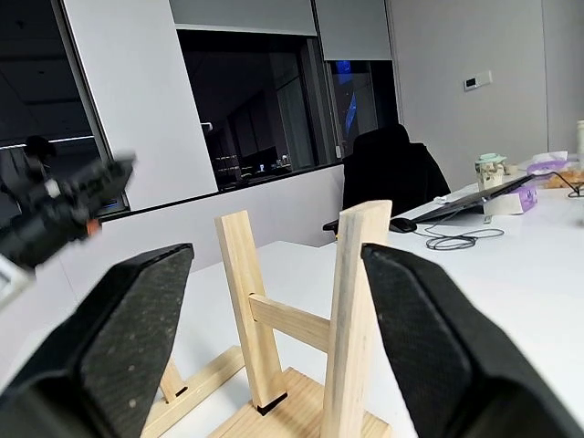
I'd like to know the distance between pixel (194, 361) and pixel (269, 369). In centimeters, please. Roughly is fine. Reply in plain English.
It's about 19 centimeters.

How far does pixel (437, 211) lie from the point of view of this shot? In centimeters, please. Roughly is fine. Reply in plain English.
The camera is 88 centimeters from pixel (437, 211).

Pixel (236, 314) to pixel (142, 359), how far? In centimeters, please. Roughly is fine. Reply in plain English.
approx 23 centimeters

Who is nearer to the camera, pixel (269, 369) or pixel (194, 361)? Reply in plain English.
Pretty sure it's pixel (269, 369).

